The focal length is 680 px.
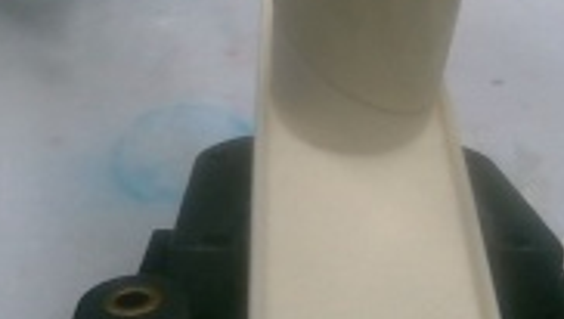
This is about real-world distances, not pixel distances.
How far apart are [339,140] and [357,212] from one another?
0.038 ft

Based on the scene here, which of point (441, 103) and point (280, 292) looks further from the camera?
point (441, 103)

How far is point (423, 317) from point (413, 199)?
0.02m

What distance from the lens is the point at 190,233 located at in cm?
8.5

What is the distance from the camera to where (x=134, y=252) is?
0.592 feet

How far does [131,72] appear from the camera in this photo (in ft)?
0.76

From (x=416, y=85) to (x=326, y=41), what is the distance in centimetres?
1.4

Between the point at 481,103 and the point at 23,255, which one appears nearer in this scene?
the point at 23,255

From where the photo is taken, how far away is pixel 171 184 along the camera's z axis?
0.20 m

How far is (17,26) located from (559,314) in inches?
8.66

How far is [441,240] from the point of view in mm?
83

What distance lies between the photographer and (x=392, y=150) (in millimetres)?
93

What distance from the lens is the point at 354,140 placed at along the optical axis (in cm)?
9.3

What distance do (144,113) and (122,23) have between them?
0.160 feet

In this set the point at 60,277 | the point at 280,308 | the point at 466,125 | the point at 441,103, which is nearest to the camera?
the point at 280,308

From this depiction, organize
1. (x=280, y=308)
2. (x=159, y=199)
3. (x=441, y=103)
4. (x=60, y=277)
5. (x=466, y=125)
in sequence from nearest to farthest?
(x=280, y=308)
(x=441, y=103)
(x=60, y=277)
(x=159, y=199)
(x=466, y=125)

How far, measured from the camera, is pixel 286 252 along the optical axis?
8.2 cm

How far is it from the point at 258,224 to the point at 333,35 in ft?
0.08

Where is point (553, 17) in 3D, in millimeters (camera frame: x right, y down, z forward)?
(113, -59, 280)

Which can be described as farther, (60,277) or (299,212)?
(60,277)

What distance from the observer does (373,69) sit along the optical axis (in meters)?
0.09

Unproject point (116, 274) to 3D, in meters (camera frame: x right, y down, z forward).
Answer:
(-0.043, 0.030, 0.175)

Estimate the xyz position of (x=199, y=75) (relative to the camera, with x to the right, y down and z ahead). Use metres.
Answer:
(-0.028, -0.029, 0.233)
